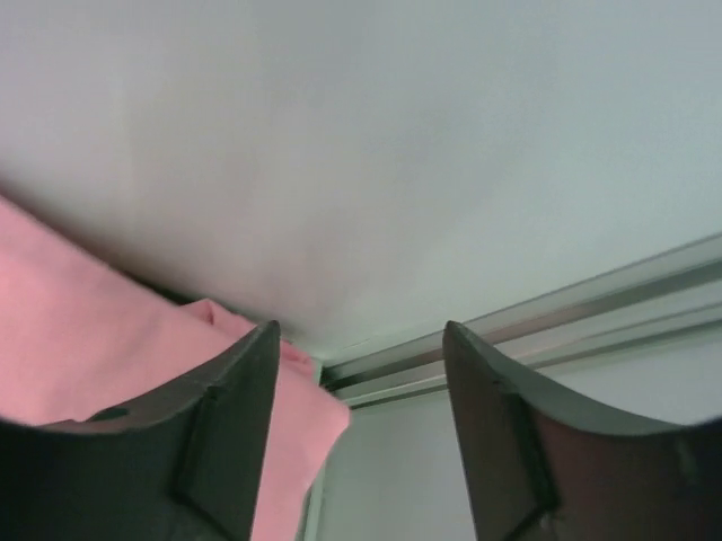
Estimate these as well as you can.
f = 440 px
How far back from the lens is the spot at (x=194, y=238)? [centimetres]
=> ~21.1 cm
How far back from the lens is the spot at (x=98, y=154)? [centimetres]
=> ~17.0 cm
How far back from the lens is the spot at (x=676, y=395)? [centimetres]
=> ~17.6 cm
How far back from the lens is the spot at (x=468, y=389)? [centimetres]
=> ~11.8 cm
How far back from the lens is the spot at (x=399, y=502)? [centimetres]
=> ~26.0 cm
